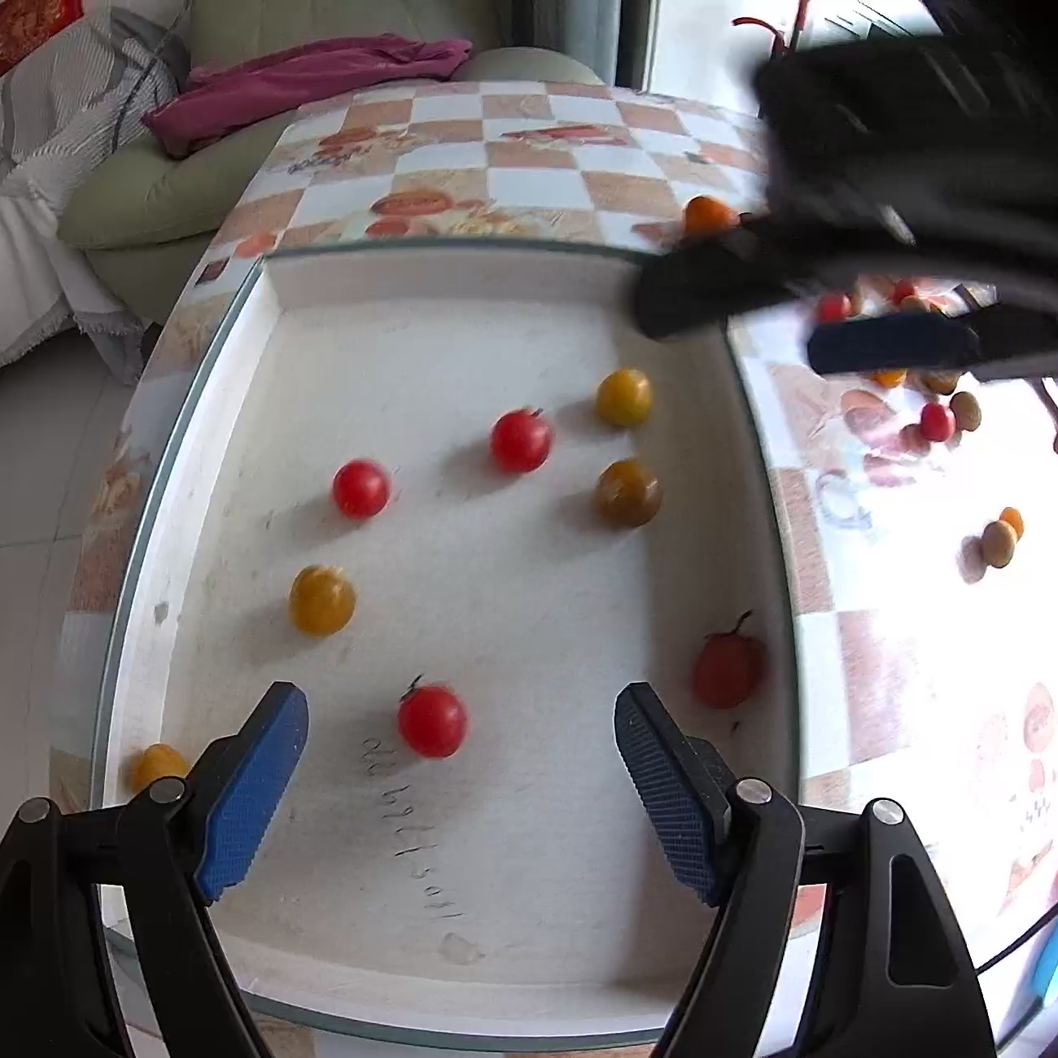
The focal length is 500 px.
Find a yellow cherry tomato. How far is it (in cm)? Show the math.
Pixel: (322, 596)
Opposite edges: (322, 566), (322, 636)
Span in the image = 636 − 566 = 70 px
Real span ≈ 2.1 cm
Depth = focal length × real span / span in the image = 500 × 2.1 / 70 = 15.0 cm
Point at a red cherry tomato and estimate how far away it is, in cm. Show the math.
Pixel: (363, 487)
Opposite edges: (360, 459), (360, 518)
Span in the image = 518 − 459 = 59 px
Real span ≈ 2.0 cm
Depth = focal length × real span / span in the image = 500 × 2.0 / 59 = 16.9 cm
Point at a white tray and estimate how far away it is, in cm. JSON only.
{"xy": [494, 898], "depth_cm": 12.6}
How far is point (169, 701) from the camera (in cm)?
15.5
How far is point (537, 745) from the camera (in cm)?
14.4
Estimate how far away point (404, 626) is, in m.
0.160
